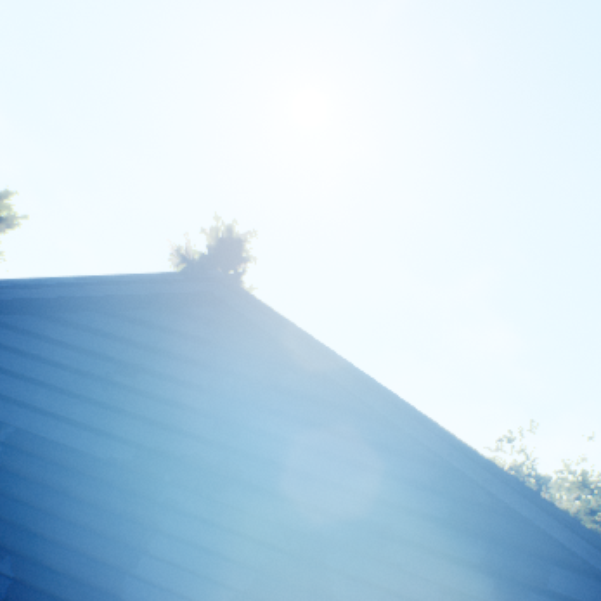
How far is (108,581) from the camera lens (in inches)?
201

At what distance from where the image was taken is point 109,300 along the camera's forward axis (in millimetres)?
6727

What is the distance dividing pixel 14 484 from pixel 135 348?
76.4 inches

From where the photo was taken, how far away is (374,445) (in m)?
5.51

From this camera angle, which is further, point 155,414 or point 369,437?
point 155,414

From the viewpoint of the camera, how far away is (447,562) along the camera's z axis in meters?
4.78

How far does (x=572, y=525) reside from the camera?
168 inches

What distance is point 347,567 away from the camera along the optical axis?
488cm

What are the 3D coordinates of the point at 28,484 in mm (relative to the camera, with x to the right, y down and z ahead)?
(-2901, 1984, 5805)

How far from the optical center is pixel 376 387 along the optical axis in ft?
17.1

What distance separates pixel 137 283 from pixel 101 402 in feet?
4.60

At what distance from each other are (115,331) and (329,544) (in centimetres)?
360

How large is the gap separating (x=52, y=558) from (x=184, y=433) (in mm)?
1774

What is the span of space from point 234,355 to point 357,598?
116 inches

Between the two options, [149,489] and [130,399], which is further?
[130,399]

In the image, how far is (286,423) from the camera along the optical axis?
579cm

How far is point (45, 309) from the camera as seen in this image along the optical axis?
6.95 metres

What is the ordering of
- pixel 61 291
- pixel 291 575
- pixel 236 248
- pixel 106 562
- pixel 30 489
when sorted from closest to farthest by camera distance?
pixel 291 575
pixel 106 562
pixel 30 489
pixel 61 291
pixel 236 248

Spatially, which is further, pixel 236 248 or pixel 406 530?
pixel 236 248

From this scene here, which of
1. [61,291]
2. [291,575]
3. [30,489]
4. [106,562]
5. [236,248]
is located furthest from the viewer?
[236,248]

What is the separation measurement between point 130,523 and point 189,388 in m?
1.56

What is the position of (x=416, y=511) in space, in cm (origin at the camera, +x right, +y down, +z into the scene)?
(113, 206, 508)

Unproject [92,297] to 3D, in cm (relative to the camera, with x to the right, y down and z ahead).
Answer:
(-233, 1, 645)
